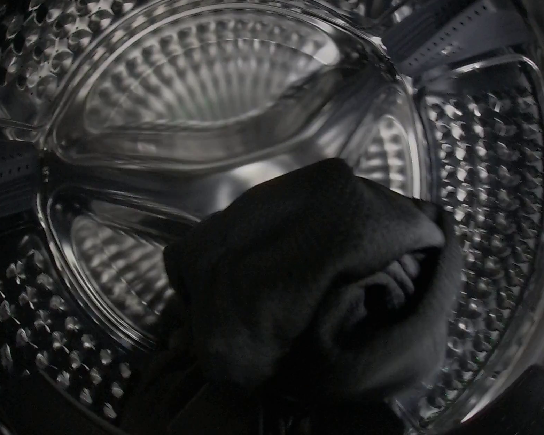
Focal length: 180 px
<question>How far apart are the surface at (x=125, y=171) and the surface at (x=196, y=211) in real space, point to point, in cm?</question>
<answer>Around 7.6 centimetres.</answer>
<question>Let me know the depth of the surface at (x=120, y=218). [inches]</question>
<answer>That's 5.4 inches.</answer>
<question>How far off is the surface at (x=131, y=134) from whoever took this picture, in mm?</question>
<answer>Roughly 129 millimetres from the viewpoint.</answer>
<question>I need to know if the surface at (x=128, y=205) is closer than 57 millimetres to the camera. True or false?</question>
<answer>false</answer>
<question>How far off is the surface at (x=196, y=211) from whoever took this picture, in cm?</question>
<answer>It's 14.3 centimetres away.</answer>
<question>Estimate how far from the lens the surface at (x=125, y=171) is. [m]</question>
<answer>Close to 0.131 metres.</answer>
